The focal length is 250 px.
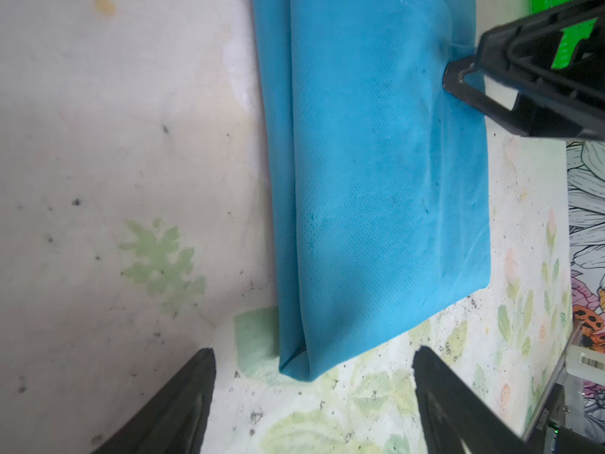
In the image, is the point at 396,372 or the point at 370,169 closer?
the point at 370,169

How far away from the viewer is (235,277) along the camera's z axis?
0.111 meters

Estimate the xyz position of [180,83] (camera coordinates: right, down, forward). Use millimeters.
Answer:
(-46, -51, 97)

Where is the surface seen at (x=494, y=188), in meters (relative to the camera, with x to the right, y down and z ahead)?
(0.205, -0.039, 0.259)

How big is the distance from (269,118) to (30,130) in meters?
0.074

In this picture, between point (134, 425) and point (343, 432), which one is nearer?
point (134, 425)

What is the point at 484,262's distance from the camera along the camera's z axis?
19.5 centimetres

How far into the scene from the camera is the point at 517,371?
0.305m

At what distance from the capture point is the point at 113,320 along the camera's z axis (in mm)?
89

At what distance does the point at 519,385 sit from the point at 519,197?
0.221 meters

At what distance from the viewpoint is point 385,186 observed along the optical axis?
0.406ft

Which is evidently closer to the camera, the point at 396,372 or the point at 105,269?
the point at 105,269

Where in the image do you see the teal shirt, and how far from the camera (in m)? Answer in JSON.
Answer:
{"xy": [374, 177], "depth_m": 0.121}

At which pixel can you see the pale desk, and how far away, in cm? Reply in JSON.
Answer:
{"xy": [80, 157], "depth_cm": 8.4}

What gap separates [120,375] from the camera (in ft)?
0.298

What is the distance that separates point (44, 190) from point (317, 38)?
0.108 meters

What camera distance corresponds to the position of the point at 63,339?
0.272 ft

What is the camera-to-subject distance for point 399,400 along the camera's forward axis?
174 mm

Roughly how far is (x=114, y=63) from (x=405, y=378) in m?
0.222
